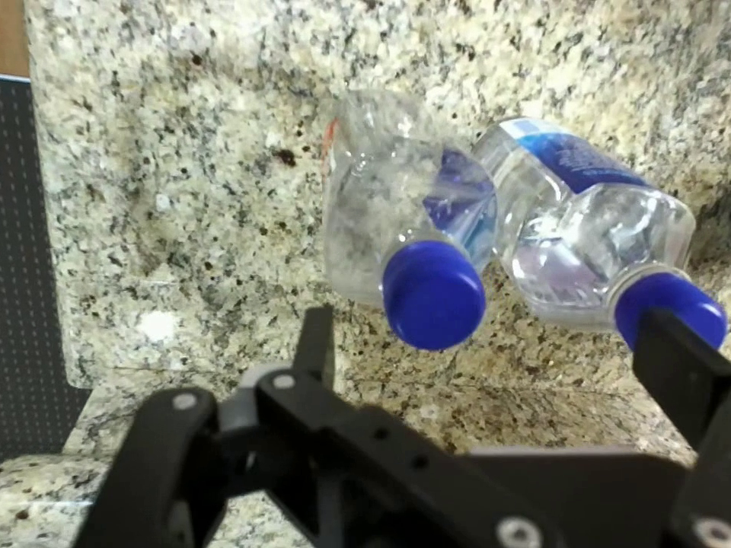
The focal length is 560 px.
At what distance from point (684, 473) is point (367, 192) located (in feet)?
0.429

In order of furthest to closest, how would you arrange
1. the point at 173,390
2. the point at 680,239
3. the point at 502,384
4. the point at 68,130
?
the point at 502,384 > the point at 68,130 > the point at 680,239 > the point at 173,390

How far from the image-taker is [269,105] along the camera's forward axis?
306 millimetres

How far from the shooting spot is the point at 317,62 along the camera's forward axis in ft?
0.976

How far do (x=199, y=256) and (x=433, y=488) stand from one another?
0.291 metres

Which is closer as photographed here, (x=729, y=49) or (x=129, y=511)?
(x=129, y=511)

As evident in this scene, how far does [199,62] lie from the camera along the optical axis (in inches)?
11.54

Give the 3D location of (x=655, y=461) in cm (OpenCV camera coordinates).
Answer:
(5.0, 3.2, 9.4)

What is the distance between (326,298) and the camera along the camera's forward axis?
366mm

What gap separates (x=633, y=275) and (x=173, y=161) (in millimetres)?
244

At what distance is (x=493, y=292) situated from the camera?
0.376 meters

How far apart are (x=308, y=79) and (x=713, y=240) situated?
288mm

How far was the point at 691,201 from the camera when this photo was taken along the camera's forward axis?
1.170 ft

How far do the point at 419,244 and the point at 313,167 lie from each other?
0.551 feet

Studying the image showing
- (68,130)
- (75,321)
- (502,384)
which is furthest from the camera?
(502,384)

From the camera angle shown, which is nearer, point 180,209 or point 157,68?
point 157,68

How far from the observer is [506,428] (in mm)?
376

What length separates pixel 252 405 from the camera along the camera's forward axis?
11.5 centimetres

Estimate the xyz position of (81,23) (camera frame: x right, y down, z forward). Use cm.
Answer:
(-13.9, -12.4, 28.0)

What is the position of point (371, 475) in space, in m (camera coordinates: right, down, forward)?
(0.001, 0.030, 0.084)

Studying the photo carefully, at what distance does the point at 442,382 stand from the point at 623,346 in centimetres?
13.7

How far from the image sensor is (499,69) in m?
0.307

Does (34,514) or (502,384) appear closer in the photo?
(34,514)
